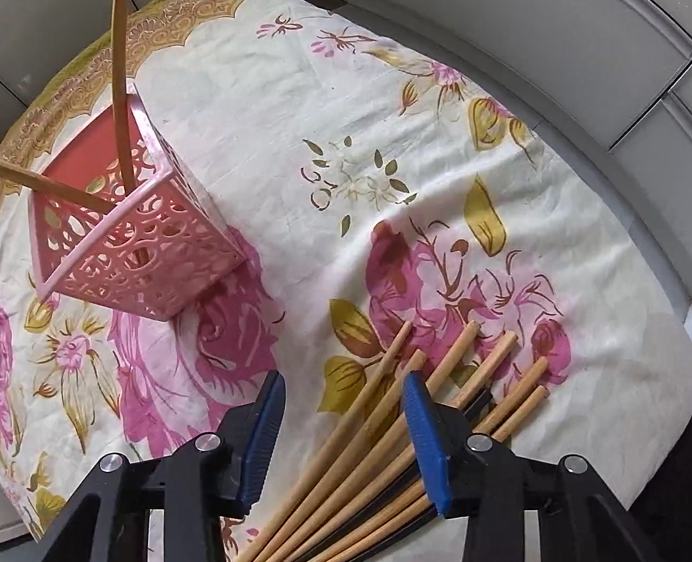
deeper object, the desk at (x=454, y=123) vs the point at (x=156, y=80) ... point at (x=156, y=80)
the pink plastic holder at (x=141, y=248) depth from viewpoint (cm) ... 12.0
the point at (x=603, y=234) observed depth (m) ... 0.185
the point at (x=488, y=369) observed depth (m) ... 0.167
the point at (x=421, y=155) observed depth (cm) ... 20.6
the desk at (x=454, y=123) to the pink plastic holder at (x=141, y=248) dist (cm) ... 21.0
